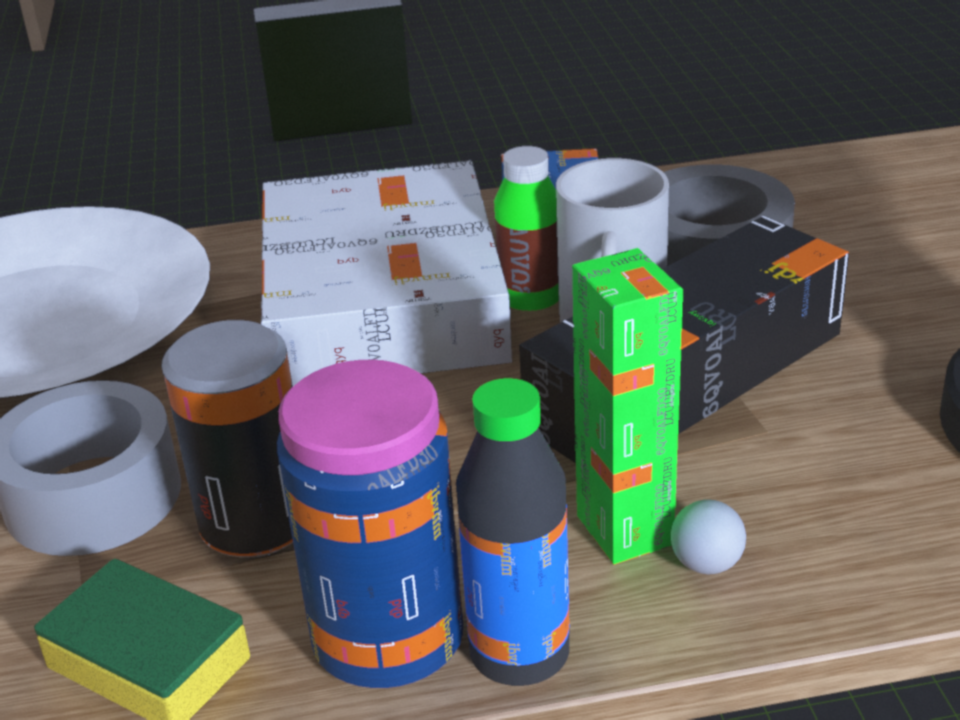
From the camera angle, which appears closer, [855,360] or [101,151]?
[855,360]

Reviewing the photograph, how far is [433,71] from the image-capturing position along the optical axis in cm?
360.3

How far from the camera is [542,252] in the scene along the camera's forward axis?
946 mm

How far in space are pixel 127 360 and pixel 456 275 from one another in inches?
9.34

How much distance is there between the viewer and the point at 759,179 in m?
1.014

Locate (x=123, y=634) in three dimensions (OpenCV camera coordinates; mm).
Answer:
(-178, 137, 687)

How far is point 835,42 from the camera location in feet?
11.863

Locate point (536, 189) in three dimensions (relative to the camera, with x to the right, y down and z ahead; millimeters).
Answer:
(38, -115, 926)

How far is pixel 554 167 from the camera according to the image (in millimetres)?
1086

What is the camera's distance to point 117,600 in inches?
27.84

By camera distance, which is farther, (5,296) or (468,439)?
(5,296)

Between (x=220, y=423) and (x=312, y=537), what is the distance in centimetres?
10.9

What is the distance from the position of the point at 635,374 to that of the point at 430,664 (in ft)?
0.581

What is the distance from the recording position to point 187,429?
0.726 m

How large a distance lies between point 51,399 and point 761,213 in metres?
0.496

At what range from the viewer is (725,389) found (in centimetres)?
85.8

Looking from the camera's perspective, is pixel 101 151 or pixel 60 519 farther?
pixel 101 151

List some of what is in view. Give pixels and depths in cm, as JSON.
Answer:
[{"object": "ball", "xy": [708, 536], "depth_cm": 71.9}]
